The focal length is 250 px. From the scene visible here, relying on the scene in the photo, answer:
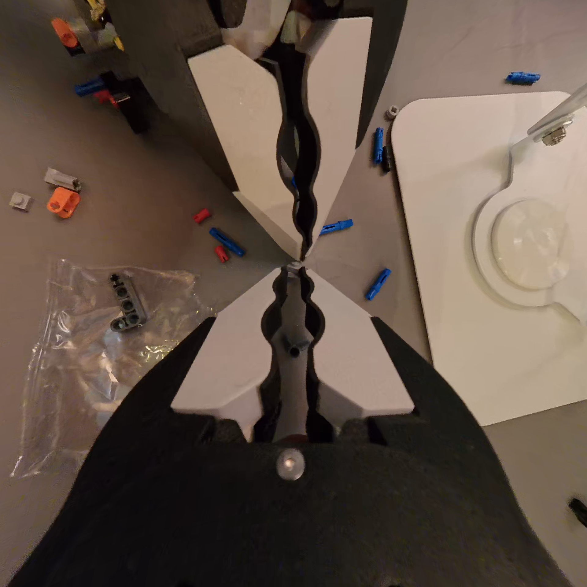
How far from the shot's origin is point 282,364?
154 mm

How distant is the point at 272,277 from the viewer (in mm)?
119

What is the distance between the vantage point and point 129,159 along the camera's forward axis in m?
0.149

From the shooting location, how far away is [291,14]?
88mm

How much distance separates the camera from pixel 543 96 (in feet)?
0.614

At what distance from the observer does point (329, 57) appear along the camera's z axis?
8.3 centimetres

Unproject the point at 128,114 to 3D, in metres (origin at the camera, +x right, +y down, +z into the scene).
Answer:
(-0.089, -0.097, 0.133)

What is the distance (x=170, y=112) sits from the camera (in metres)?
0.075

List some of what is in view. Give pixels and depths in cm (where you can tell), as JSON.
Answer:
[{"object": "dark grey beam", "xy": [127, 304], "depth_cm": 14.0}, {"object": "clear bag", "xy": [79, 365]}, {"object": "part-built model", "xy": [95, 38], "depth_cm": 14.0}, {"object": "orange connector", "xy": [63, 201], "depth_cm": 13.6}, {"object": "clear round dome", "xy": [531, 245]}, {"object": "small dark grey pin", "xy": [297, 348], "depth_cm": 15.0}]

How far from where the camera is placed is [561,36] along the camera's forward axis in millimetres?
197

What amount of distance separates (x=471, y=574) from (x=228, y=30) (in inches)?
5.86

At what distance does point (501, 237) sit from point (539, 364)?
93 mm

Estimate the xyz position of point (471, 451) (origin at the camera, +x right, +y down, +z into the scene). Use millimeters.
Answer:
(40, 35, 55)

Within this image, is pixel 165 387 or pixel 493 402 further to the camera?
pixel 493 402

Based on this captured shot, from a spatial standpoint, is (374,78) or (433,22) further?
(433,22)

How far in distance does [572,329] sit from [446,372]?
103 mm

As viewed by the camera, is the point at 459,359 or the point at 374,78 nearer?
the point at 374,78

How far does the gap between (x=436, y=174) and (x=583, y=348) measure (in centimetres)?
16.4
